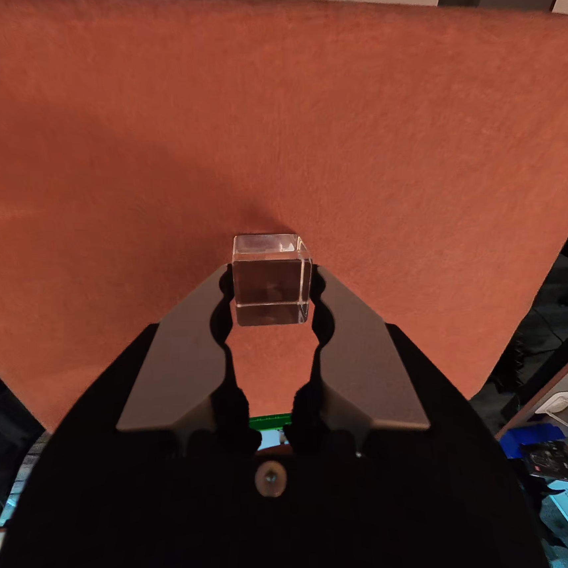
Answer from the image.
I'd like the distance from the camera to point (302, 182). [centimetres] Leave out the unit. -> 15.0
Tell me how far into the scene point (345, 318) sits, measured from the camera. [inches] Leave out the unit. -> 3.8
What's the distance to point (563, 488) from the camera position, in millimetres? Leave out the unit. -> 3204
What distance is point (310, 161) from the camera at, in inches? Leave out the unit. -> 5.7
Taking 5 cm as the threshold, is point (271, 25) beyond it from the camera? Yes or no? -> Yes
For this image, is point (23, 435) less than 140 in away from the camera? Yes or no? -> Yes
